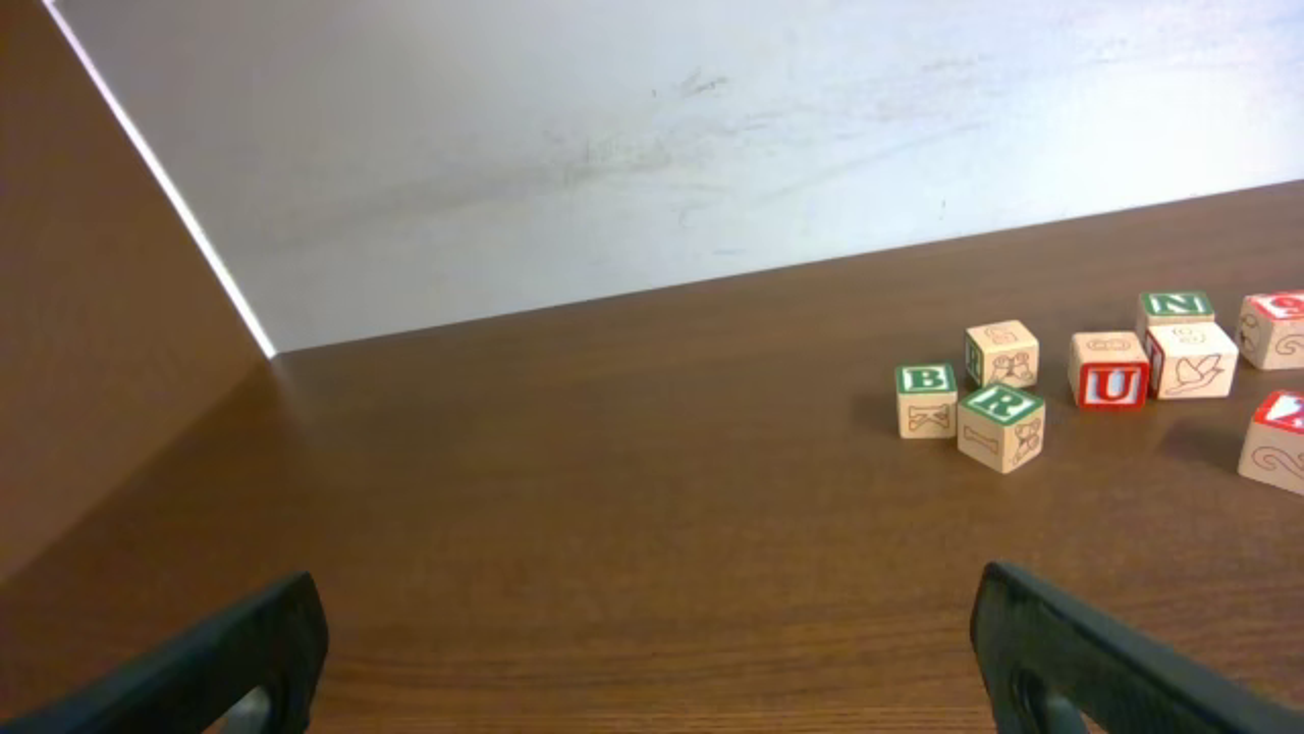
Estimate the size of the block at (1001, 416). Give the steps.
Real span ~ 4.6 cm
Endpoints: (1001, 384), (1001, 472)
Span in pixels = 472 - 384 = 88 px
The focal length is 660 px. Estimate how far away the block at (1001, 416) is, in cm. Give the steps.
Depth = focal length * real span / span in pixels = 660 * 4.6 / 88 = 34.5 cm
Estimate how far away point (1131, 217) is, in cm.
54.7
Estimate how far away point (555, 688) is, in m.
0.291
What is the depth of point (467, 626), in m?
0.332
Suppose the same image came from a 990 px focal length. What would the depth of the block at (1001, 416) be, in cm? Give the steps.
Depth = focal length * real span / span in pixels = 990 * 4.6 / 88 = 51.8 cm
